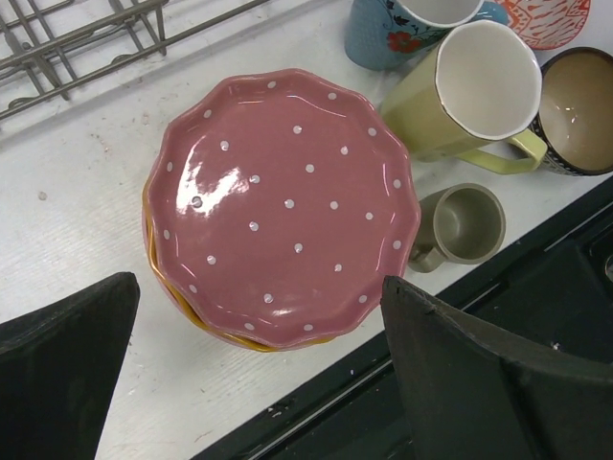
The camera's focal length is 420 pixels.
[INFO] the spot at pixel (188, 138) depth from viewpoint: 0.29 m
[INFO] more distant of the spot at pixel (253, 24) / the spot at pixel (373, 290): The spot at pixel (253, 24)
[INFO] closer to camera (the spot at pixel (389, 176) vs the spot at pixel (551, 234)): The spot at pixel (389, 176)
[INFO] range to the spot at pixel (438, 21): 0.32 m
